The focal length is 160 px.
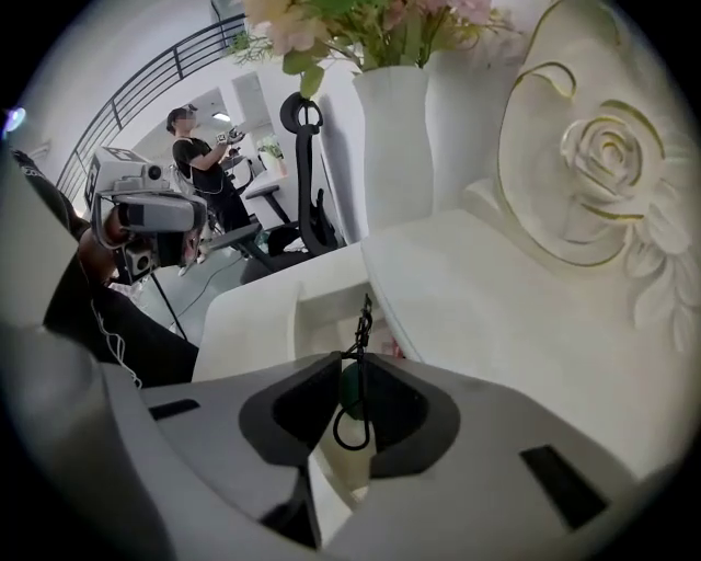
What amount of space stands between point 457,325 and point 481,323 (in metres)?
0.02

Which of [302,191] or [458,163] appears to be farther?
[302,191]

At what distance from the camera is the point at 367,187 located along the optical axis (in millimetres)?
191

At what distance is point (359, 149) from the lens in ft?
1.49

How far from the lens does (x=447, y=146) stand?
0.467ft

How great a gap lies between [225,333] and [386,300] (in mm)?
262

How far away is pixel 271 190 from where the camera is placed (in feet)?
3.24

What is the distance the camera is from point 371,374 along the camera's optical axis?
0.09 metres

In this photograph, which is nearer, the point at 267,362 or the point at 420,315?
the point at 420,315

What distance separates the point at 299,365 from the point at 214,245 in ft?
2.39

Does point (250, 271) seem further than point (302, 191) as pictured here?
Yes

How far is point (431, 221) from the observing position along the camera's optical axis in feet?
0.52

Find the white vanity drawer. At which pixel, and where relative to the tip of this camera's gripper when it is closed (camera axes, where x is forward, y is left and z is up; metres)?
(317,321), offset (0.066, 0.031, 0.005)

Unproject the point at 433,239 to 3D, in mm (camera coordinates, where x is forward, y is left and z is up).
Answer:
(138, -72, 33)

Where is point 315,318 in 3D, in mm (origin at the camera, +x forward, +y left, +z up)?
(168, 39, -44)

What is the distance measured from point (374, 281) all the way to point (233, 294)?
0.953ft

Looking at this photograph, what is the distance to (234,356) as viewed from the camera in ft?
0.62

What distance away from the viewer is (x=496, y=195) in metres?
0.11
